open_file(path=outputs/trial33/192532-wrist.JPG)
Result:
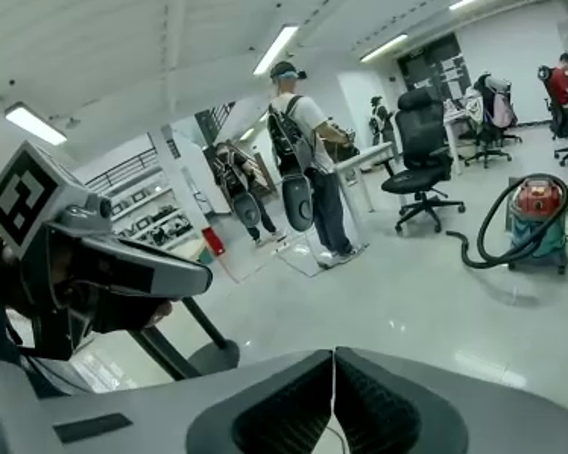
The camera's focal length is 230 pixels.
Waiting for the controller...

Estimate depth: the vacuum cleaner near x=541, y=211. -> 2.2 feet.
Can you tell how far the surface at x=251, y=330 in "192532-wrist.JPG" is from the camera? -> 5.5 feet.
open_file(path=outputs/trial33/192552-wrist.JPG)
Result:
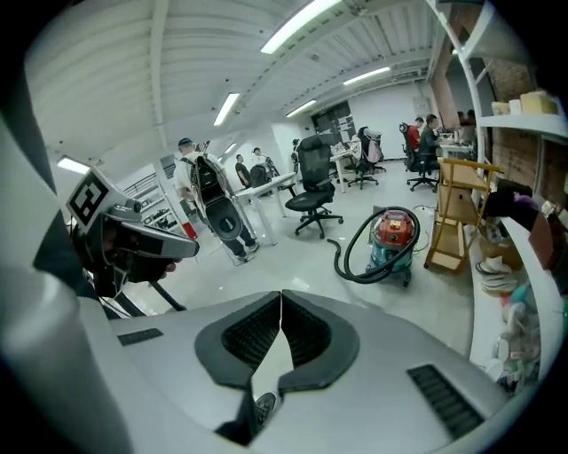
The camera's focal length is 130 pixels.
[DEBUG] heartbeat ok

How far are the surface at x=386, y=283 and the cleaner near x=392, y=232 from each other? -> 1.4 feet.
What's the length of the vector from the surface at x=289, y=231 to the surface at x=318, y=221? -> 1.7 feet.
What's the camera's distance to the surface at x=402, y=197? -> 5.6 feet.
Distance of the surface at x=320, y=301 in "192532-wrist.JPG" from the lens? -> 5.3 feet.
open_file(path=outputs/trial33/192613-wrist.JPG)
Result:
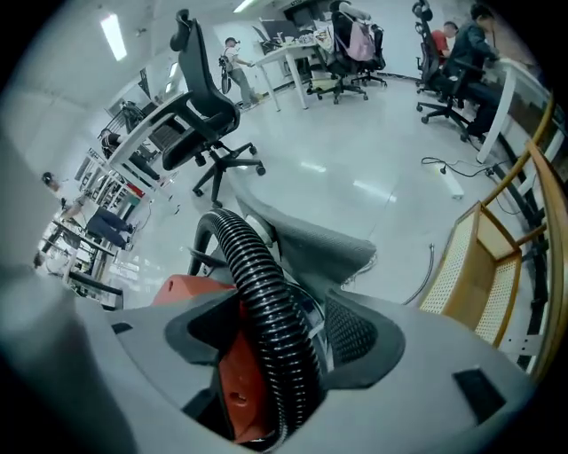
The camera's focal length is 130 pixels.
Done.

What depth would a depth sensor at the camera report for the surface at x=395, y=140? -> 2.2 feet.
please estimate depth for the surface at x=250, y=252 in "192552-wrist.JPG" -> 6.3 feet.
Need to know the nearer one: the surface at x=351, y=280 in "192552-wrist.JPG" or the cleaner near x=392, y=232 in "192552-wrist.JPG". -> The cleaner near x=392, y=232 in "192552-wrist.JPG".
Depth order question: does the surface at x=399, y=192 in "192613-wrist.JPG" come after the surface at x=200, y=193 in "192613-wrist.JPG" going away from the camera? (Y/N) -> N.
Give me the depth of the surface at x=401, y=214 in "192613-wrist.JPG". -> 1.5 feet.
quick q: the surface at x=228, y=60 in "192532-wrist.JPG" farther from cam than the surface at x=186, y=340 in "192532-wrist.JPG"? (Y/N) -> Y.
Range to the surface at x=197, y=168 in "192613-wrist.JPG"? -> 4.9 feet.
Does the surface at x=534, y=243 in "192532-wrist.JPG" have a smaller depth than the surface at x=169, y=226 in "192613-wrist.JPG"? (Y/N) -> Y.
